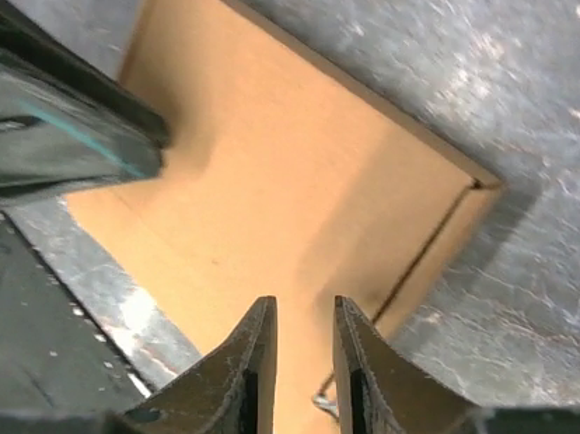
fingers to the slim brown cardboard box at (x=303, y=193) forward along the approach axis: 0.033 meters
